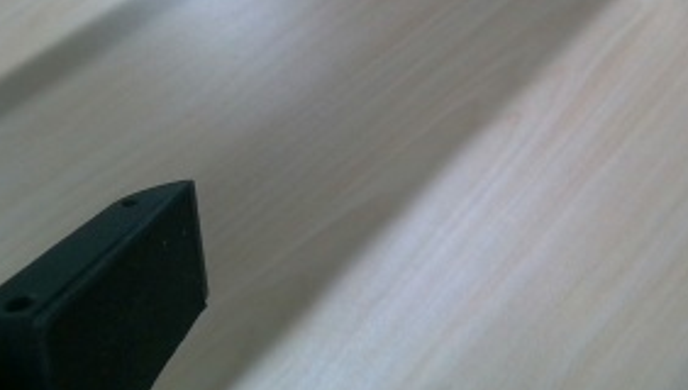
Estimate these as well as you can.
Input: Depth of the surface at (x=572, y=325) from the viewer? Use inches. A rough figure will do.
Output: The camera is 8 inches from the surface at (x=572, y=325).
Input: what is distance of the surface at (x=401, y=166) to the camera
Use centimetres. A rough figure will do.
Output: The camera is 26 centimetres from the surface at (x=401, y=166).
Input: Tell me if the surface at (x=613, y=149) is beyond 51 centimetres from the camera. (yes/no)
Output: no
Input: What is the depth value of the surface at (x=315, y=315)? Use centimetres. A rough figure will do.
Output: Estimated at 23 centimetres.
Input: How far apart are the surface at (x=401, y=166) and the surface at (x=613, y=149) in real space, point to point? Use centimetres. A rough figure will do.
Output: Close to 11 centimetres.
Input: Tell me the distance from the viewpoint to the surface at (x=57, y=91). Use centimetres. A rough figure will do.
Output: 31 centimetres, roughly.
